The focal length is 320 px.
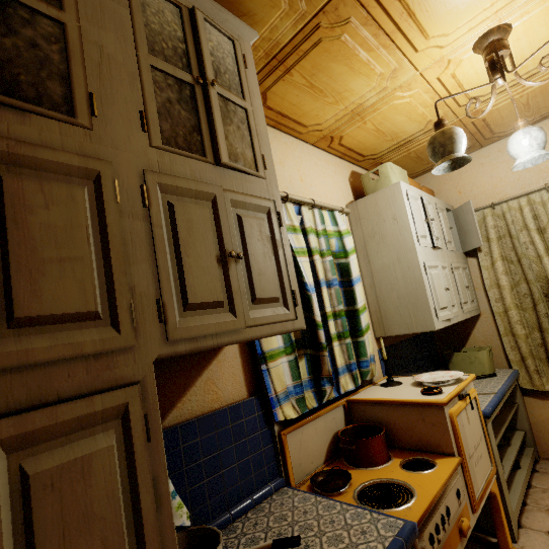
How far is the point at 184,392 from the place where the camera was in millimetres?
1350

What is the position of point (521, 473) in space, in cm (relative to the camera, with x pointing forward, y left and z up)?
(246, -191, -154)

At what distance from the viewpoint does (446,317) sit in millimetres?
2396

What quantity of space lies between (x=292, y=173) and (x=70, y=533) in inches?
85.4

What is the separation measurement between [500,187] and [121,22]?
3.37 metres

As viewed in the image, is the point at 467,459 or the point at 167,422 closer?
the point at 167,422

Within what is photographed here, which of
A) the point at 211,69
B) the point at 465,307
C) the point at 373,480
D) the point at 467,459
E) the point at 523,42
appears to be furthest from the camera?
the point at 465,307

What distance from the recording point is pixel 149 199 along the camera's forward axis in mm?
890

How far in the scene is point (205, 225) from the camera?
996 mm

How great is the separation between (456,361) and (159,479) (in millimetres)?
3068

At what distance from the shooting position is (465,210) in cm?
315

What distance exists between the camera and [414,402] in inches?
68.0

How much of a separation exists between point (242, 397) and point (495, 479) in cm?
171

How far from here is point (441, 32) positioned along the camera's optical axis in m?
1.78

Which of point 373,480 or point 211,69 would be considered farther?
point 373,480

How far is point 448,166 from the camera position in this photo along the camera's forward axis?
1.94 m

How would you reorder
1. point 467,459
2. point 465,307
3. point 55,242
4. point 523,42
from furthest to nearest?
point 465,307 → point 523,42 → point 467,459 → point 55,242

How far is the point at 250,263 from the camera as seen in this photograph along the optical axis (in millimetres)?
1108

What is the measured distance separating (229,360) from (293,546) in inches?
31.0

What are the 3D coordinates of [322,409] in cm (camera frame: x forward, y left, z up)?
(186, -28, -79)

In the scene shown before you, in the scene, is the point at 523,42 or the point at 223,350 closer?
the point at 223,350

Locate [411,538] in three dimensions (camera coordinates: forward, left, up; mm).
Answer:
(1068, -467, -900)

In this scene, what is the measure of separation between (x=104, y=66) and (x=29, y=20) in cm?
17
